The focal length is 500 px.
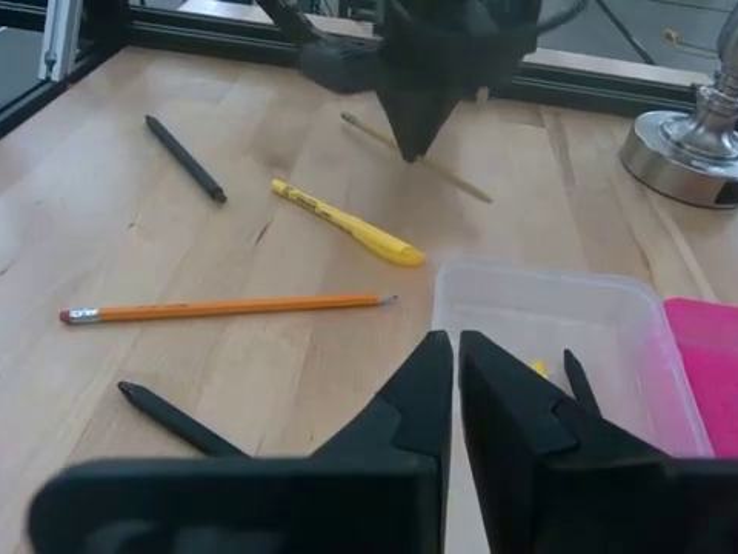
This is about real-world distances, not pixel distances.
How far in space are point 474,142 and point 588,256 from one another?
6.83 inches

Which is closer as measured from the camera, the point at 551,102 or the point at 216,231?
the point at 216,231

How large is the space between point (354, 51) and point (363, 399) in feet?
0.74

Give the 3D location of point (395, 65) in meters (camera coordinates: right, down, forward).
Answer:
(0.019, -0.148, 0.348)

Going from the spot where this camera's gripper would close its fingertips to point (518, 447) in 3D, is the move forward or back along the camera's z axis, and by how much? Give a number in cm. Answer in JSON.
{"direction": "back", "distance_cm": 4.0}

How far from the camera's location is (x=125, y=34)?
571mm

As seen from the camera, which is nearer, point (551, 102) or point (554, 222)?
point (554, 222)

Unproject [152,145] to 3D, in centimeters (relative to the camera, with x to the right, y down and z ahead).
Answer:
(-17.9, -11.0, 43.1)

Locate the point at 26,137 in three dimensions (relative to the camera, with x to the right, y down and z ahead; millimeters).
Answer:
(-276, -113, 426)

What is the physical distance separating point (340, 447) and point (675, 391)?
9.56 inches

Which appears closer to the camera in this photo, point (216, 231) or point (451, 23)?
point (451, 23)

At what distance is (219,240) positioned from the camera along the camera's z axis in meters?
0.35

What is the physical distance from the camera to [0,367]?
26.9 cm

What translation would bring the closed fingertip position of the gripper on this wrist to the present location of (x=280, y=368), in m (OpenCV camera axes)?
(-0.068, 0.032, 0.171)

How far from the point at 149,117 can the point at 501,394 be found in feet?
1.51

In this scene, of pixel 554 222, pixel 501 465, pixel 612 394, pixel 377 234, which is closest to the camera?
pixel 501 465

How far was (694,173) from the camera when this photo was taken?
1.353 ft

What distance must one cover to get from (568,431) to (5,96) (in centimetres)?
55.9

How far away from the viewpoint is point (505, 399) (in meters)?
0.07

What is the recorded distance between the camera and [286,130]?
0.47m

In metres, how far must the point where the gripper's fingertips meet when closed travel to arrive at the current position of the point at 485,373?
0.02

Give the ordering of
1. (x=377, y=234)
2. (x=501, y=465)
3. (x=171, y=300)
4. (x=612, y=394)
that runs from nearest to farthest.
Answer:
(x=501, y=465) < (x=612, y=394) < (x=171, y=300) < (x=377, y=234)

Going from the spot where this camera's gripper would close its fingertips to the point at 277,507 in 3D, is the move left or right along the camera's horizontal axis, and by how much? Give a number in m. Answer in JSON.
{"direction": "left", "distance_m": 0.027}

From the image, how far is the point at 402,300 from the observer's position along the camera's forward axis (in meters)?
0.32

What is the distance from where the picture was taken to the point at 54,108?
46.4 cm

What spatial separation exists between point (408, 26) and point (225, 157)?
7.28 inches

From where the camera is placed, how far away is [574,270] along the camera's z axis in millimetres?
353
